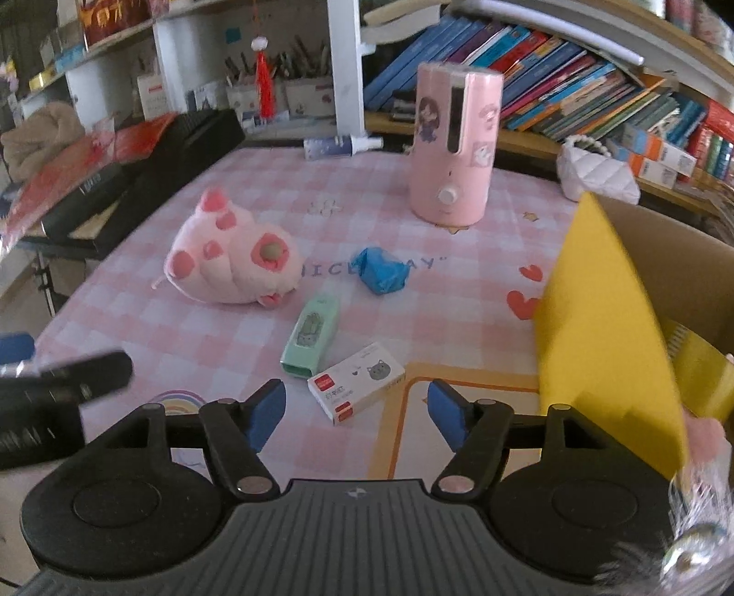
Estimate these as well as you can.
Determine the distance from point 428,142 to point 347,260. [mm] A rough figure will do. Spell it out.
one hundred forty millimetres
I need to know if point 448,87 is closer than 170 millimetres to the camera.
no
Camera distance of point 322,454 in mm? A rough figure will do. Spell it out.
one hundred ninety-three millimetres
Point 347,260 farther than point 630,441 by in mm? A rough figure will do. Spell it out.
two hundred twenty-three millimetres
